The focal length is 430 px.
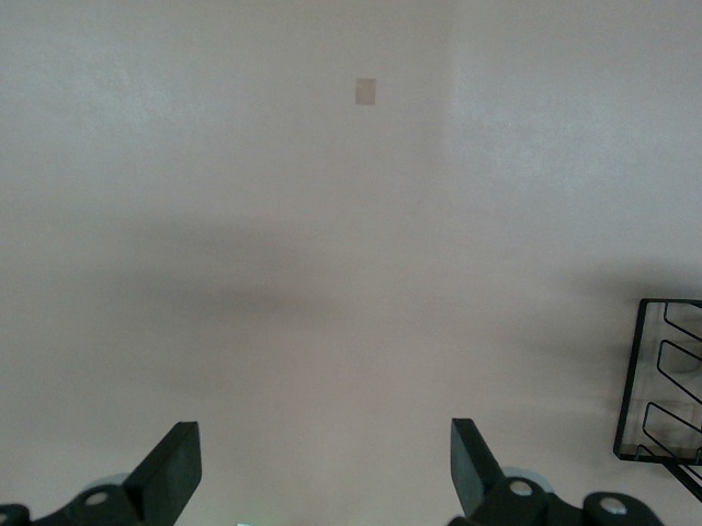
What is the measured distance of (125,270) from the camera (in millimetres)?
564

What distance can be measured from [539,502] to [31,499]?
0.827 meters

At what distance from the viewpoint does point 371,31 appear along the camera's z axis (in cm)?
48.6

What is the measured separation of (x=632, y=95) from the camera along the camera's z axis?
485 millimetres

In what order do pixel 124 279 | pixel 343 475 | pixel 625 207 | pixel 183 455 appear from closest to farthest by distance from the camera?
pixel 183 455 → pixel 625 207 → pixel 124 279 → pixel 343 475

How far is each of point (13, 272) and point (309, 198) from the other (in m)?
0.421

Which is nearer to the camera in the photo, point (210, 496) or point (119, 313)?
point (119, 313)

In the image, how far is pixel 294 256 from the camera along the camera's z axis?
54.8 centimetres

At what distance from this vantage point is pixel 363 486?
2.007 feet

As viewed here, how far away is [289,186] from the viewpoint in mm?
529

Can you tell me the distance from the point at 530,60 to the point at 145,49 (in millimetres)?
453

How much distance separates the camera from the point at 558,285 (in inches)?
21.09

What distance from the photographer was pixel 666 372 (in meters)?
0.551

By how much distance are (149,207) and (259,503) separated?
45.3cm

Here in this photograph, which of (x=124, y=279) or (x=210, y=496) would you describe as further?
(x=210, y=496)

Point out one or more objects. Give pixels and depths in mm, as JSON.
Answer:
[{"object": "holder", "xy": [657, 384], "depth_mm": 555}]

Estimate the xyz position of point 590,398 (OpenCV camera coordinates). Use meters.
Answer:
(0.317, 0.175, 0.565)

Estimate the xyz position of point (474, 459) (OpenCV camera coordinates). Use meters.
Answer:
(0.034, 0.055, 0.120)
